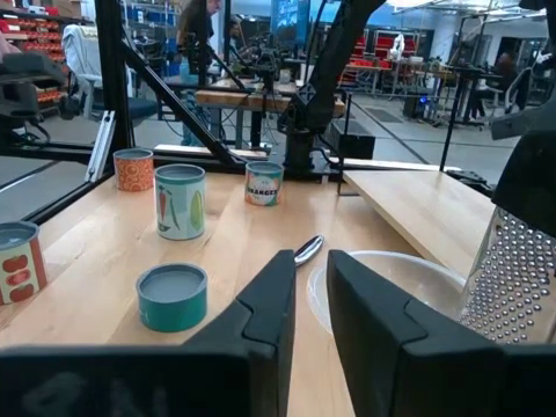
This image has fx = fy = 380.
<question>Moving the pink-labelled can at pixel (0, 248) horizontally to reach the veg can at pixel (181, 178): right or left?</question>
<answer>Right.</answer>
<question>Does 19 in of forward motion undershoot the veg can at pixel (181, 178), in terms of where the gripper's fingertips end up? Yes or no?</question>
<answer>No.</answer>
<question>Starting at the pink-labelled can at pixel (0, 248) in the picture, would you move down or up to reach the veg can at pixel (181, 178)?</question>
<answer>Up.</answer>
